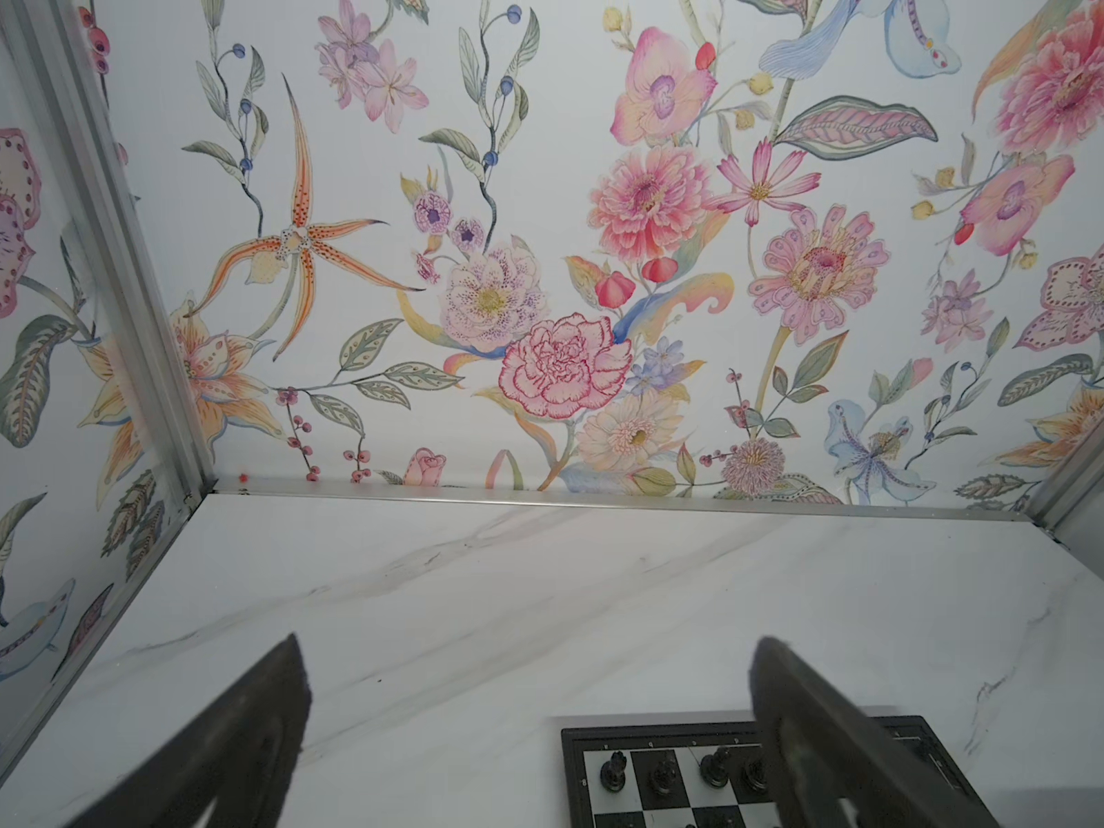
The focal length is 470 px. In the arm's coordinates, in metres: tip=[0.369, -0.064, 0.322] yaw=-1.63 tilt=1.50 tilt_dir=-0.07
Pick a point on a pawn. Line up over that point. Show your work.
Pawn: at (612, 771)
Going straight down, the gripper lands: below the image
Error right in the image ≈ 0.095 m
Error up in the image ≈ 0.104 m
Image right, in the arm's axes = (cos(yaw), sin(yaw)) = (cos(-1.63), sin(-1.63)) = (-0.059, -0.998)
Image up, in the arm's axes = (-sin(yaw), cos(yaw)) = (0.998, -0.059)
Move = error right × image right + error up × image up = 0.095 × (-0.059, -0.998) + 0.104 × (0.998, -0.059) = (0.098, -0.101) m
New position = tip + move = (0.369, -0.064) + (0.098, -0.101) = (0.467, -0.165) m
Length of the move = √(0.098² + (-0.101)²) = 0.141 m
Lined up before the move (within 0.02 m)? 0.141 ≥ 0.02, so no
